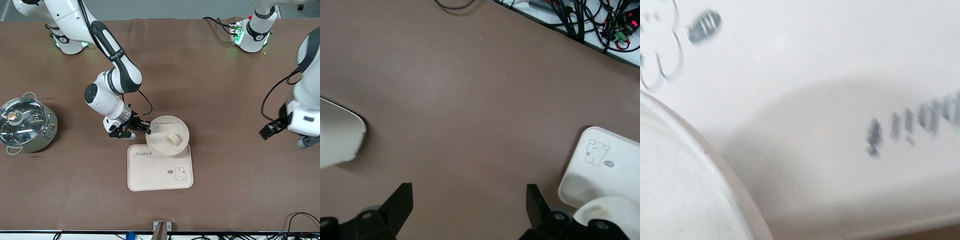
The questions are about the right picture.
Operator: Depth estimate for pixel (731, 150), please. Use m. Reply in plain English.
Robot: Relative to the camera, pixel (731, 150) sits at a depth of 0.27 m.
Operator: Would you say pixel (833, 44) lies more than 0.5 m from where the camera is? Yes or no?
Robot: no
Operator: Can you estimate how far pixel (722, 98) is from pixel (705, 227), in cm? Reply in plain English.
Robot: Measured point to point, pixel (705, 227) and pixel (722, 98) are 11 cm apart.
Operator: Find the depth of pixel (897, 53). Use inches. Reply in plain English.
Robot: In this image, the depth of pixel (897, 53) is roughly 9 in.
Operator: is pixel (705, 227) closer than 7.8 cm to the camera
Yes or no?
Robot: no
